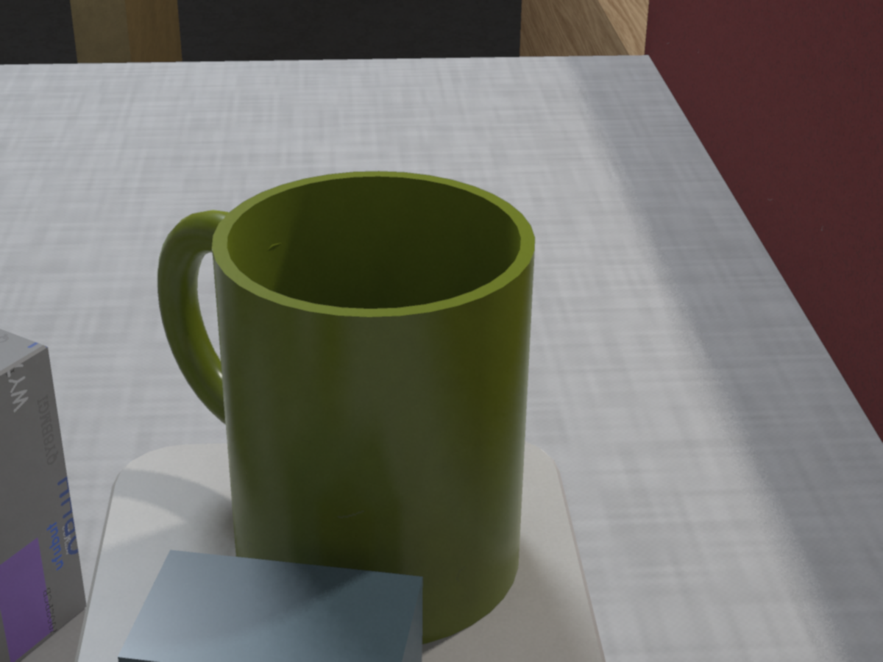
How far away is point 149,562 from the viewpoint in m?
0.331

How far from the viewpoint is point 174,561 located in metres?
0.285

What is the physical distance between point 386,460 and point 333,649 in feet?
0.129

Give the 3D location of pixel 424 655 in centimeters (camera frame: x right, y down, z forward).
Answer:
(-0.4, 7.0, 30.6)

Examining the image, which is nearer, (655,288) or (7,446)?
(7,446)

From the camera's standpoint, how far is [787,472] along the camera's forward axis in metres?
0.511

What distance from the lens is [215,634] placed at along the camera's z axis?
0.267m

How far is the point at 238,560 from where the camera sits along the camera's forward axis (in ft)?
0.936

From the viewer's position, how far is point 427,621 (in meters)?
0.306

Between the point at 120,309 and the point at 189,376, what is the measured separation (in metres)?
0.269

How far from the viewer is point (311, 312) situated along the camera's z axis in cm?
26.6

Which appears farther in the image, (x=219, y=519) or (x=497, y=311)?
(x=219, y=519)

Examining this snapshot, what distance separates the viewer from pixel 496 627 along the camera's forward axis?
314 mm

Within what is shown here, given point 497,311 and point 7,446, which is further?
point 7,446

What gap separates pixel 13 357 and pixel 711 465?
0.253 metres

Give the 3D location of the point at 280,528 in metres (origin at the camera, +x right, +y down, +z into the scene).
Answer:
(-0.034, 0.042, 0.298)

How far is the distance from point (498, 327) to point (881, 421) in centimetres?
29.4
